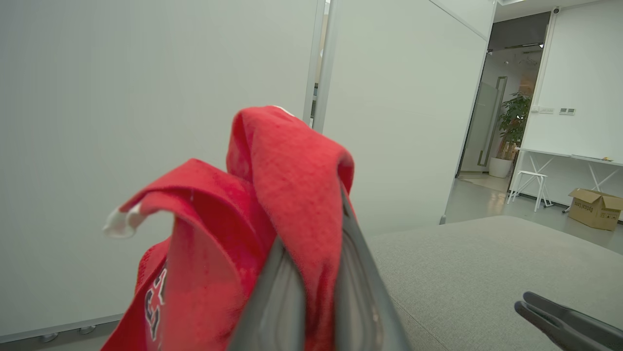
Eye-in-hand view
Estimate how far from the lens the point at x=211, y=134 is. Measure in cm. Number only.

69.4

what depth is the point at x=82, y=75 at
Measure in cm. Number only.

51.4

Need the closer of the point at x=456, y=21 and the point at x=61, y=323 to the camera.

point at x=61, y=323

Work out how far the point at x=528, y=147 is from the camera's viewpoint. Measure in cm. Number only.

325.8

Do you think the point at x=153, y=114 or the point at x=400, y=97 is closer to the camera?

point at x=153, y=114

What distance is there between the point at x=528, y=147 and the point at x=456, y=21? Measure in cm. Number only.

325.1

I want to know how far the point at x=153, y=114 is from the point at x=82, y=75. Measure in cm. Number only.

16.3

